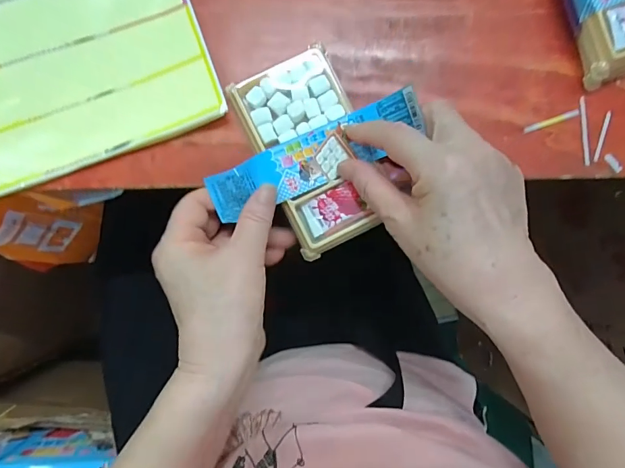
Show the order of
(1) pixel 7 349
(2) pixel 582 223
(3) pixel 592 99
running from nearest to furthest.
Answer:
(3) pixel 592 99 < (2) pixel 582 223 < (1) pixel 7 349

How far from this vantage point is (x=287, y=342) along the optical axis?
1.347 feet

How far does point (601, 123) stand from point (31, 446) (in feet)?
2.544

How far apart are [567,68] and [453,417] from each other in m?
0.284

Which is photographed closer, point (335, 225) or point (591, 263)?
point (335, 225)

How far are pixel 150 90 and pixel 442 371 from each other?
361mm

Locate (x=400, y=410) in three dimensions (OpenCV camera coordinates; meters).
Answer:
(0.067, 0.134, 0.304)

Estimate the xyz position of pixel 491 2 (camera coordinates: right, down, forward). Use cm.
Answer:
(13.3, -17.2, 29.9)

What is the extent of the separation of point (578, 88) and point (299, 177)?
22.3cm

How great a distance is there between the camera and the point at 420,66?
30.0 cm

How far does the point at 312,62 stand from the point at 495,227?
0.167 meters

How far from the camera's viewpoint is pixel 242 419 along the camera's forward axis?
0.966 feet

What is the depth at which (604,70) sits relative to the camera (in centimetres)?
28.5

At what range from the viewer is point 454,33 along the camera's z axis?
0.301 meters

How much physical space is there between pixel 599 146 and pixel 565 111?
0.036 meters

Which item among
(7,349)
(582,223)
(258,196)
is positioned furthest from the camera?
(7,349)

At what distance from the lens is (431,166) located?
22.2cm

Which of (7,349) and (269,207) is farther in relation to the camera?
(7,349)

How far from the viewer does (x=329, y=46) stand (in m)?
0.296

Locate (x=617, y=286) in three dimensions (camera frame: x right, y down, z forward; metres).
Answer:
(0.389, 0.067, 0.513)

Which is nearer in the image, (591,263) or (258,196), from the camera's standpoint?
(258,196)

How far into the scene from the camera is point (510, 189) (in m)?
0.234

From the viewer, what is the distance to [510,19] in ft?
0.982
